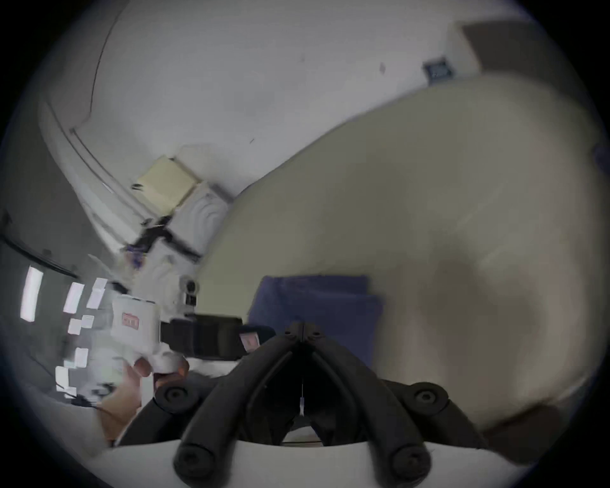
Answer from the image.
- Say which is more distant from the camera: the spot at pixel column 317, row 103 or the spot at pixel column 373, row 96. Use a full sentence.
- Of the spot at pixel column 317, row 103 and the spot at pixel column 373, row 96, the camera is farther from the spot at pixel column 317, row 103.
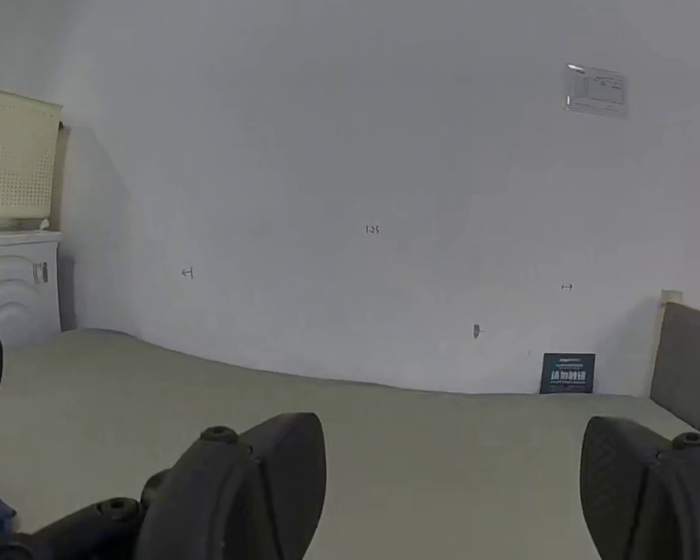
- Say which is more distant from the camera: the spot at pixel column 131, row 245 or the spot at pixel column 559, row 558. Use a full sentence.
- Of the spot at pixel column 131, row 245 and the spot at pixel column 559, row 558, the camera is farther from the spot at pixel column 131, row 245.
